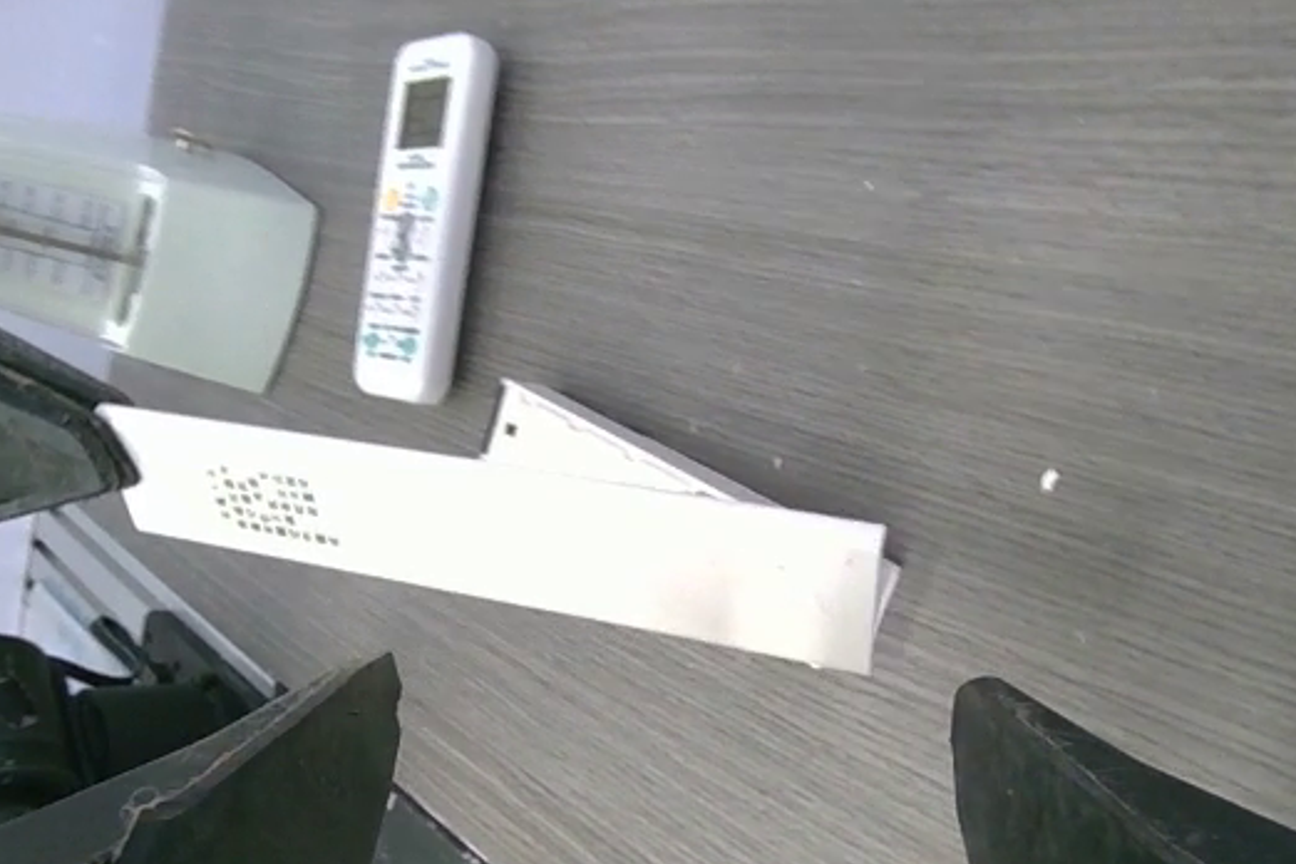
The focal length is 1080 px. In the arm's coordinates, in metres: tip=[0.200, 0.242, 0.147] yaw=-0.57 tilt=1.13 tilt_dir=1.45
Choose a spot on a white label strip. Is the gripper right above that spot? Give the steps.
White label strip: pixel (733, 574)
Where the gripper would land: (822, 687)
Error right in the picture ~ -0.008 m
Error up in the picture ~ 0.018 m
Picture right, in the arm's axes = (cos(yaw), sin(yaw)) = (cos(-0.57), sin(-0.57)) = (0.842, -0.540)
Picture up, in the arm's axes = (-sin(yaw), cos(yaw)) = (0.540, 0.842)
Move = error right * picture right + error up * picture up = -0.008 * (0.842, -0.540) + 0.018 * (0.540, 0.842) = (0.003, 0.019) m
Goal = tip + move = (0.200, 0.242) + (0.003, 0.019) = (0.203, 0.261) m
Length of the move = sqrt(0.003**2 + 0.019**2) = 0.019 m
Lined up (within 0.02 m)? 0.019 < 0.02, so yes
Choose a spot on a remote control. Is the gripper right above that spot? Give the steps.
Remote control: pixel (440, 108)
Where the gripper would land: (822, 687)
Error right in the picture ~ -0.215 m
Error up in the picture ~ 0.198 m
Picture right, in the arm's axes = (cos(yaw), sin(yaw)) = (cos(-0.57), sin(-0.57)) = (0.842, -0.540)
Picture up, in the arm's axes = (-sin(yaw), cos(yaw)) = (0.540, 0.842)
Move = error right * picture right + error up * picture up = -0.215 * (0.842, -0.540) + 0.198 * (0.540, 0.842) = (-0.074, 0.283) m
Goal = tip + move = (0.200, 0.242) + (-0.074, 0.283) = (0.126, 0.525) m
Length of the move = sqrt((-0.074)**2 + 0.283**2) = 0.293 m
Lined up (within 0.02 m)? 0.293 >= 0.02, so no
